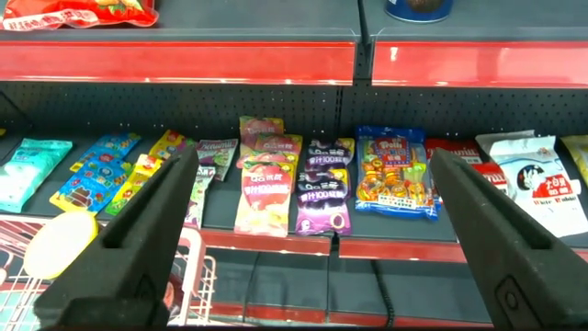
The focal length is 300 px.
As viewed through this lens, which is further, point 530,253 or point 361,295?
point 361,295

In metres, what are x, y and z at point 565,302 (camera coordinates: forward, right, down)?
(0.066, 0.059, 0.029)

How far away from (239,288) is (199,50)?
2.642 feet

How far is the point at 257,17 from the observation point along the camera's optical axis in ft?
1.015

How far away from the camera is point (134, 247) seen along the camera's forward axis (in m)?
0.078

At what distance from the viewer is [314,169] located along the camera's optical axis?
0.683 m

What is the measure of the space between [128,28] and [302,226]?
434 mm

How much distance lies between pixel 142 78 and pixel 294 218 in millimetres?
399

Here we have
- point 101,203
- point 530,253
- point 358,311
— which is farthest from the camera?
point 358,311

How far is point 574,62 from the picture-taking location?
256mm

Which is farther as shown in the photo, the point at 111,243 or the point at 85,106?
the point at 85,106

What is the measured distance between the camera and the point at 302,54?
10.90 inches

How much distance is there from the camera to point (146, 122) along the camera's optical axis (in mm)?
790

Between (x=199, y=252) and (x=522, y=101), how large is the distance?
0.729 meters

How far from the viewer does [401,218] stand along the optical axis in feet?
1.999

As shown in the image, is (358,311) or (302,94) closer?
(302,94)

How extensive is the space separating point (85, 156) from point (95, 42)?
0.549m

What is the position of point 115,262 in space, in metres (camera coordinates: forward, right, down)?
(0.073, -0.044, 0.022)

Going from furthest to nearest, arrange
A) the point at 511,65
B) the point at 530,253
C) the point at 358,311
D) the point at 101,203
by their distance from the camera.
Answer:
the point at 358,311
the point at 101,203
the point at 511,65
the point at 530,253

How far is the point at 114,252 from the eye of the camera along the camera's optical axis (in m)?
0.076

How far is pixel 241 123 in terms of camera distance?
30.11 inches

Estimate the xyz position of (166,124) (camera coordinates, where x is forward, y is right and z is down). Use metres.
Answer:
(0.791, -0.340, -0.125)
